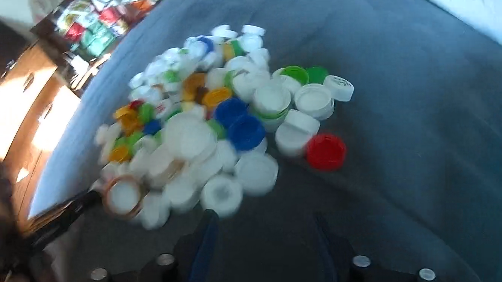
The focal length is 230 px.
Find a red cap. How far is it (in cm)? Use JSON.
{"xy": [325, 150], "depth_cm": 17.5}
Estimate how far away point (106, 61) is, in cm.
55.3
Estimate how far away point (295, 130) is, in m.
0.18
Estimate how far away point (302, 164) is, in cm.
18.2
